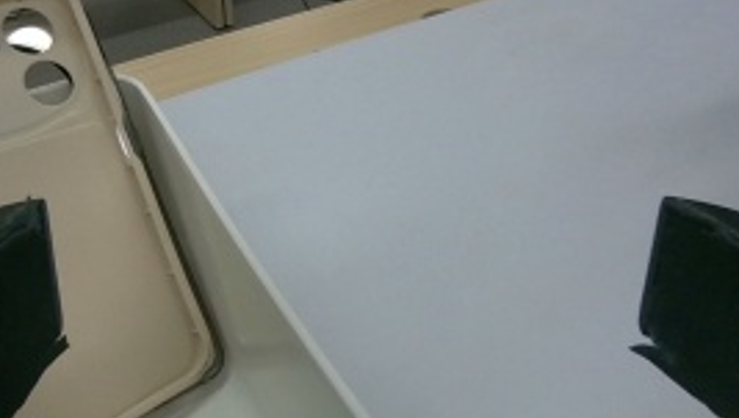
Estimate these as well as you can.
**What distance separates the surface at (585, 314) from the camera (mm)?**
293

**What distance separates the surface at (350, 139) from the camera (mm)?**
375

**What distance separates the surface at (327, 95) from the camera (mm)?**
409

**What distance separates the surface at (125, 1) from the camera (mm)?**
1900

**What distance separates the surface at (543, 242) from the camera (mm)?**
325

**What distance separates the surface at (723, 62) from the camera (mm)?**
472

